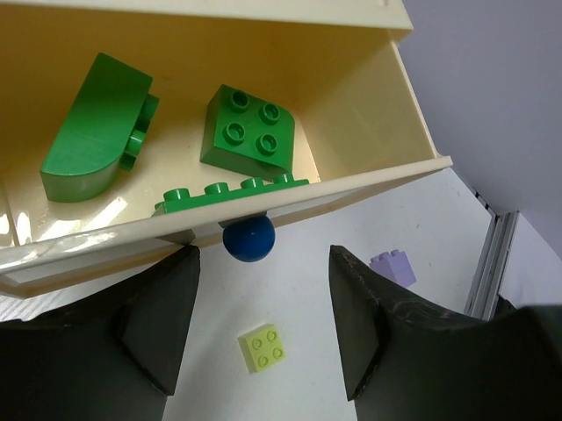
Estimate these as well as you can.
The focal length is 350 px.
1. Using camera axes x forward, y right, z up, what displacement in millimetres would take the gripper's fingertips to the blue knob?
(-26, -4, 8)
